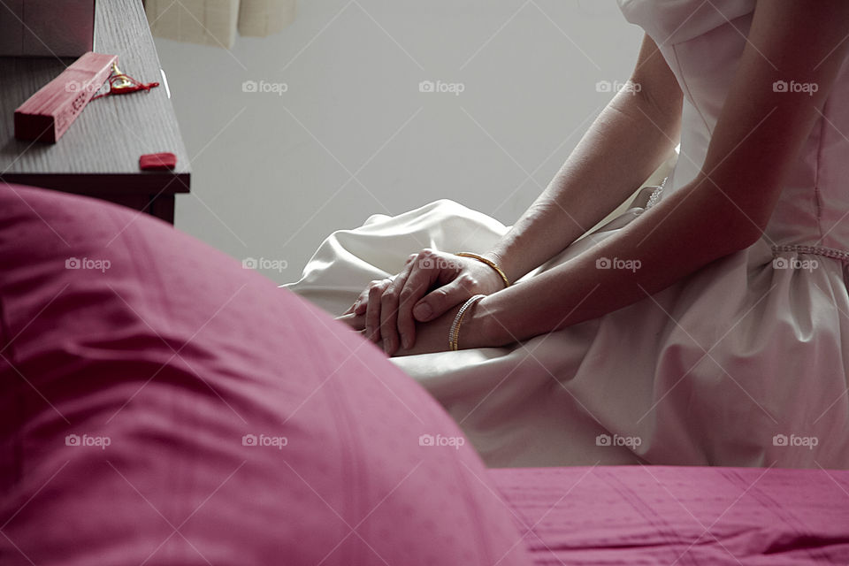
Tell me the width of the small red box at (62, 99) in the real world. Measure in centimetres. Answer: Around 3.8 cm.
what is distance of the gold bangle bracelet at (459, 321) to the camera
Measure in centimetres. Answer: Around 119.8 cm.
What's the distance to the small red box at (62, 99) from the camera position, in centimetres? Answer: Around 111.3 cm.
